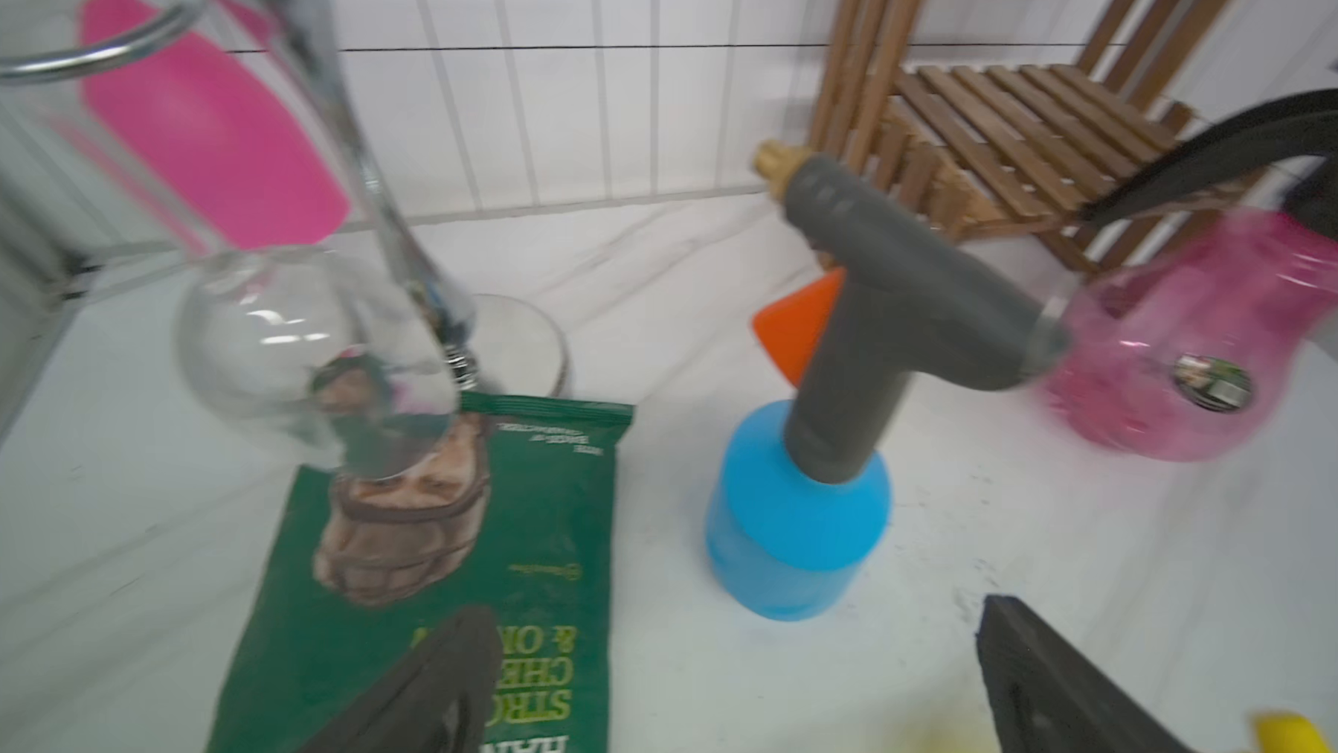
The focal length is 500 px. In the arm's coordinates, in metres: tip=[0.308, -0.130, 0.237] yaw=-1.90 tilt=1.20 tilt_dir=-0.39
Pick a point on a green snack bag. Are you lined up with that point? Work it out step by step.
Green snack bag: at (491, 527)
Spot straight below the gripper: (657, 742)
Offset right in the picture ≈ -0.095 m
Offset up in the picture ≈ 0.079 m
Picture right, in the arm's axes = (cos(yaw), sin(yaw)) = (cos(-1.90), sin(-1.90)) = (-0.323, -0.946)
Picture up, in the arm's axes = (-sin(yaw), cos(yaw)) = (0.946, -0.323)
Move = offset right × picture right + offset up × picture up = -0.095 × (-0.323, -0.946) + 0.079 × (0.946, -0.323) = (0.105, 0.064) m
New position = tip + move = (0.308, -0.130) + (0.105, 0.064) = (0.413, -0.066) m
Length of the move = √(0.105² + 0.064²) = 0.123 m
Lined up (within 0.02 m)? 0.123 ≥ 0.02, so no
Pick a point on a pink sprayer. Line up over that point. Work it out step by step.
Pink sprayer: at (1191, 328)
Spot straight below the gripper: (657, 742)
Offset right in the picture ≈ 0.324 m
Offset up in the picture ≈ 0.196 m
Picture right, in the arm's axes = (cos(yaw), sin(yaw)) = (cos(-1.90), sin(-1.90)) = (-0.323, -0.946)
Picture up, in the arm's axes = (-sin(yaw), cos(yaw)) = (0.946, -0.323)
Move = offset right × picture right + offset up × picture up = 0.324 × (-0.323, -0.946) + 0.196 × (0.946, -0.323) = (0.081, -0.370) m
New position = tip + move = (0.308, -0.130) + (0.081, -0.370) = (0.389, -0.500) m
Length of the move = √(0.081² + (-0.370)²) = 0.379 m
Already lined up (within 0.02 m)? 0.379 ≥ 0.02, so no
